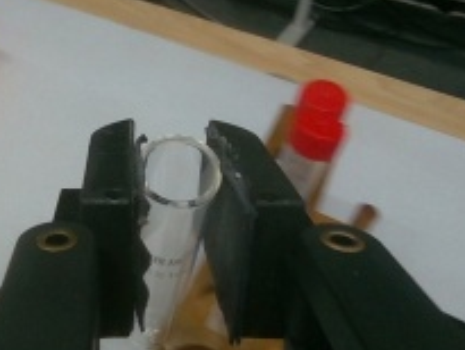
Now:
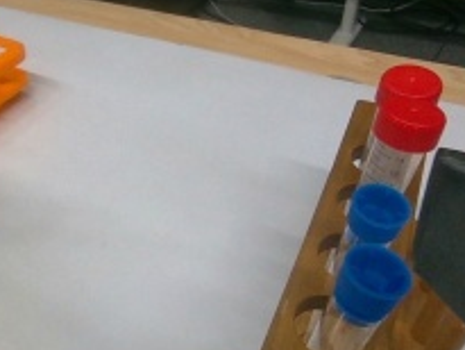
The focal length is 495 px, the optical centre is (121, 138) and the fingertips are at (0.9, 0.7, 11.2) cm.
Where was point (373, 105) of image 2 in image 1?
[294, 111]
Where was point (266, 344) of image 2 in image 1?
[173, 320]
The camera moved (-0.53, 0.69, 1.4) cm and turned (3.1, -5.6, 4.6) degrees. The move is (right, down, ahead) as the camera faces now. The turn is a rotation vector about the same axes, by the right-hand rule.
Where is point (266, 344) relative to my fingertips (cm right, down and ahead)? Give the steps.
In image 1: (173, 320)
Lens distortion: small
Without the rotation = (173, 320) rotated by (-3.1, 5.6, -4.6) degrees = (240, 347)
Shift in x = 240 − 266 = -26 px
Pixels from centre = 240 − 121 = 119 px
Depth = (focal length × move right − pixels from centre × move ahead) ÷ shift = (495 × (-0.53) − 119 × 1.4) ÷ (-26) = (-262.35 − 166.6) ÷ (-26) = -428.95 ÷ (-26) = 16.5 cm
Right of the camera = (x − centre x) × depth ÷ focal length = (266 − 121) × 16.5 ÷ 495 = 4.8 cm
Down from the camera = (y − centre y) × depth ÷ focal length = (344 − 138) × 16.5 ÷ 495 = 6.9 cm
Offset = (right, down, depth) − fingertips = (4.8, 6.9, 16.5) − (0.9, 0.7, 11.2) = (3.9, 6.2, 5.3) cm
Between the fingers? no
